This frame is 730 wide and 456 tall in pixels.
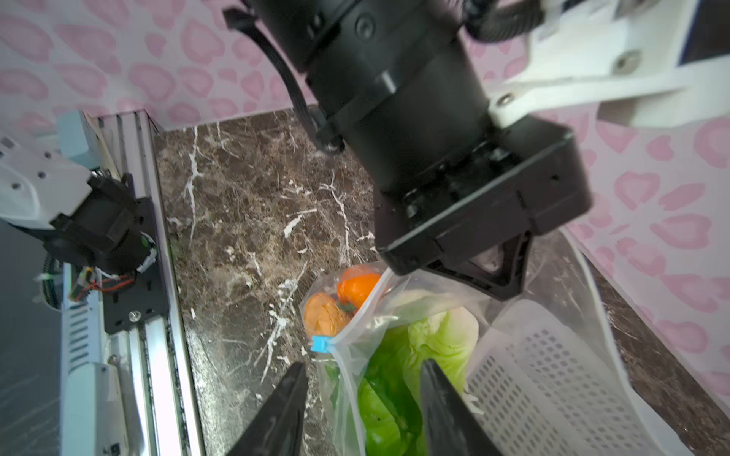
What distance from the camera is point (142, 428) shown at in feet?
0.976

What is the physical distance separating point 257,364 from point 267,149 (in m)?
0.377

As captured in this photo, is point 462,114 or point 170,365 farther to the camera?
point 170,365

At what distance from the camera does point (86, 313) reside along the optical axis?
34.3 cm

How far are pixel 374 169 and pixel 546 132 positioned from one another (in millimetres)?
57

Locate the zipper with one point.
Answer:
(321,344)

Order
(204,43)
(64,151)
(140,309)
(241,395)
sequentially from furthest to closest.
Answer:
(204,43) > (64,151) > (140,309) > (241,395)

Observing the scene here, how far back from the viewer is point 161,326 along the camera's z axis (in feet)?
1.151

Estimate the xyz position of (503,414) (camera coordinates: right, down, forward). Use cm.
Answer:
(19.7, 24.4, 35.8)

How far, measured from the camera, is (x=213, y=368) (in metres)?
0.337

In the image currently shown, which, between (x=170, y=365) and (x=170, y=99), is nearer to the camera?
(x=170, y=365)

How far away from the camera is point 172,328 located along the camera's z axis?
0.352 m

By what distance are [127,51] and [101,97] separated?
0.101 meters

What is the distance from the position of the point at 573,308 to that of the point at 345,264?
1.366ft

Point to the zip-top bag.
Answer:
(414,295)

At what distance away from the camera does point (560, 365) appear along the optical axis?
0.339 metres

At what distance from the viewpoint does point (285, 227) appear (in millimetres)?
450

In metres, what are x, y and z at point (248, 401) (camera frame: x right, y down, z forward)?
(-0.146, 0.207, 0.326)

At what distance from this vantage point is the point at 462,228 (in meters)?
0.081
